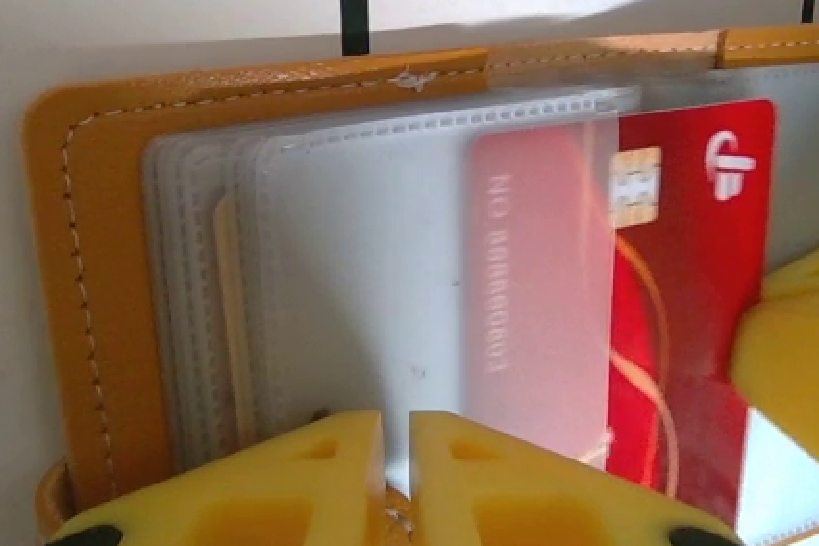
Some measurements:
**Question:** In this wrist-cam shot, should you move up or down to point straight at the card holder @ [100, 281]?
[A] up
[B] down
**Answer:** [A]

**Question:** How far to go forward till I'm level with the red credit card @ [694, 281]?
[A] 6.4cm
[B] 2.6cm
[C] 4.0cm
**Answer:** [B]

**Question:** For the card holder @ [100, 281], what's the left/right correction for the gripper?
[A] 3.1cm to the left
[B] 3.1cm to the right
**Answer:** [A]

**Question:** The red credit card @ [694, 281]: lateral and vertical shift needed to align the TCP?
[A] 4.5cm to the left, 0.6cm up
[B] 4.5cm to the right, 0.6cm up
**Answer:** [B]

